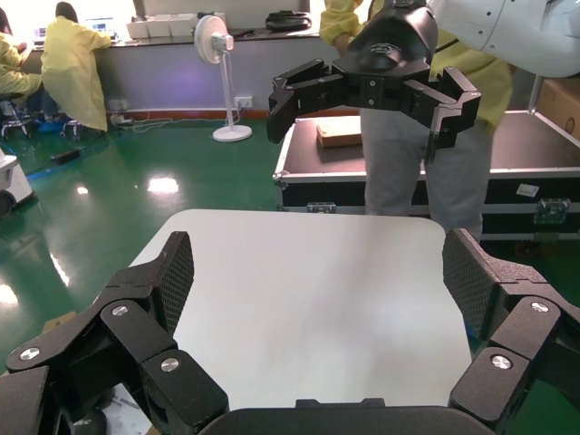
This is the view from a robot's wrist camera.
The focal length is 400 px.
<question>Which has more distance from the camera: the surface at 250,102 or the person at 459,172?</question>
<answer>Of the person at 459,172 and the surface at 250,102, the camera is farther from the surface at 250,102.</answer>
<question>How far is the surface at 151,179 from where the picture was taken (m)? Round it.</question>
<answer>The camera sees the surface at 151,179 at a depth of 2.72m.</answer>
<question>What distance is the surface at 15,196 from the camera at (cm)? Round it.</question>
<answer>The depth of the surface at 15,196 is 250cm.</answer>
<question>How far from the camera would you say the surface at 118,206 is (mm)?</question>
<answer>In camera coordinates, the surface at 118,206 has a depth of 2440mm.</answer>
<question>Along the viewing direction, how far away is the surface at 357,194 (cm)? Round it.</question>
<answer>In camera coordinates, the surface at 357,194 has a depth of 158cm.</answer>
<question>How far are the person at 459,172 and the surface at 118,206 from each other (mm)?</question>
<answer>The estimated distance from the surface at 118,206 to the person at 459,172 is 2053mm.</answer>
